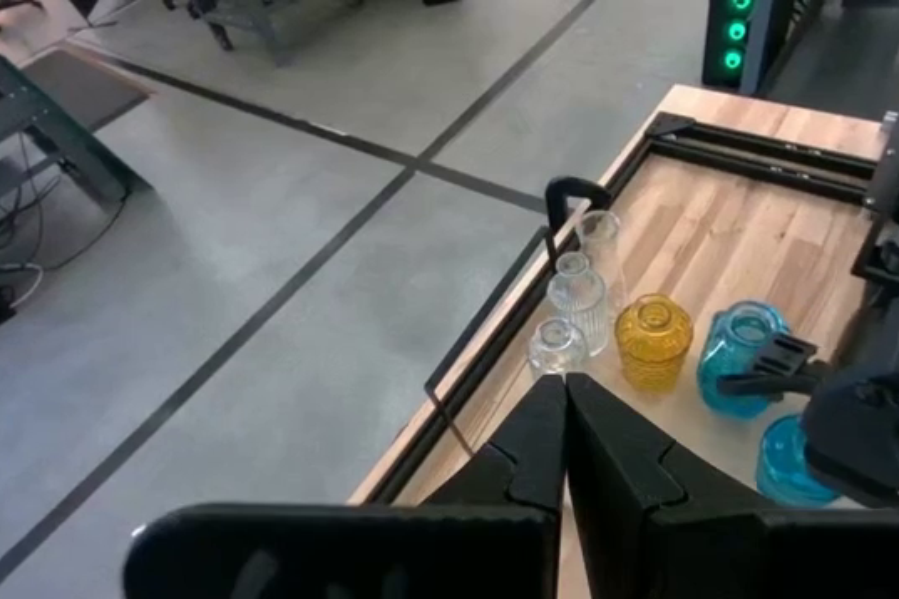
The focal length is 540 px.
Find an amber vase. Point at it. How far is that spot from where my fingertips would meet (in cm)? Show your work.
Where the fingertips would meet: at (569, 400), depth ≈ 11.0 cm
Amber vase: at (653, 342), depth ≈ 48.8 cm
Ahead = object depth - fingertip depth = 48.8 - 11.0 = 37.8 cm
Right of the fingertips ≈ 11.1 cm
Down from the fingertips ≈ 1.4 cm
Distance = √(ahead² + right² + down²) = √(37.8² + 11.1² + 1.4²) = 39.4 cm
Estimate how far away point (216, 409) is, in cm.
173.2
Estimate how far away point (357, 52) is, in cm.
310.0
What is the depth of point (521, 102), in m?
2.540
